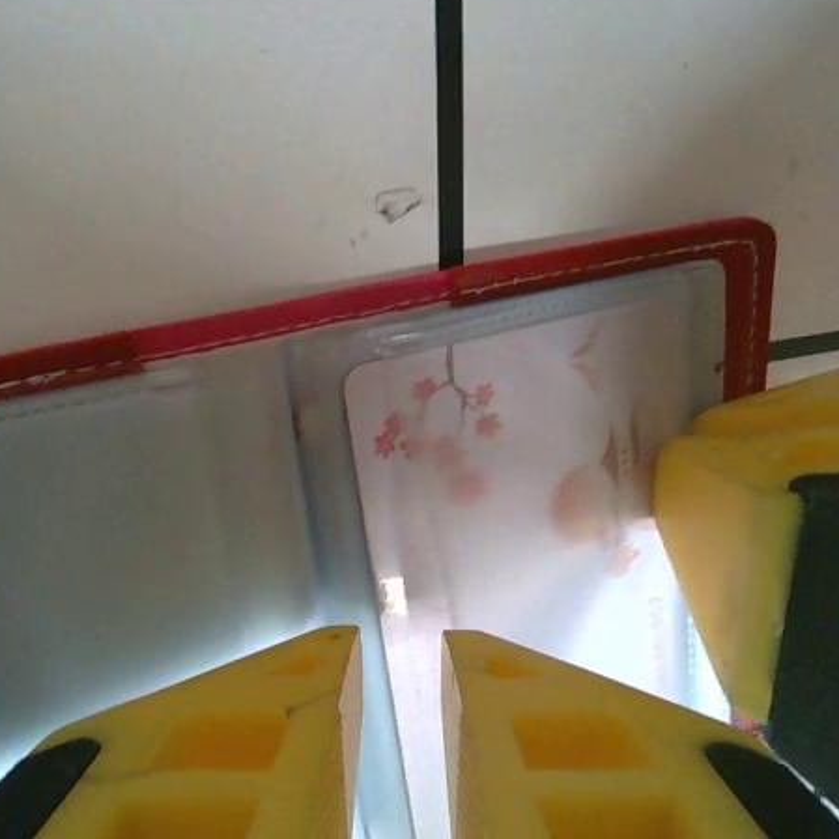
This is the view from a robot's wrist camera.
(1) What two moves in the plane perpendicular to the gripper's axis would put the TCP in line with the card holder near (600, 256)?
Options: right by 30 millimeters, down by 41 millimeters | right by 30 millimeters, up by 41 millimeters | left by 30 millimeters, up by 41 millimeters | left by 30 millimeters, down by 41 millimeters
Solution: right by 30 millimeters, up by 41 millimeters
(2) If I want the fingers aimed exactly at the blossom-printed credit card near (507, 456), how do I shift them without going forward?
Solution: Right by 15 millimeters, up by 16 millimeters.
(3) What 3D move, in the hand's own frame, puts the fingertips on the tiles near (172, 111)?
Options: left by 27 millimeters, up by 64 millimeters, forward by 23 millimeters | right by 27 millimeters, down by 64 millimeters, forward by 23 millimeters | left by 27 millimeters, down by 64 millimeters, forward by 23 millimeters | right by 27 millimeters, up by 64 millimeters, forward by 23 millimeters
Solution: left by 27 millimeters, up by 64 millimeters, forward by 23 millimeters
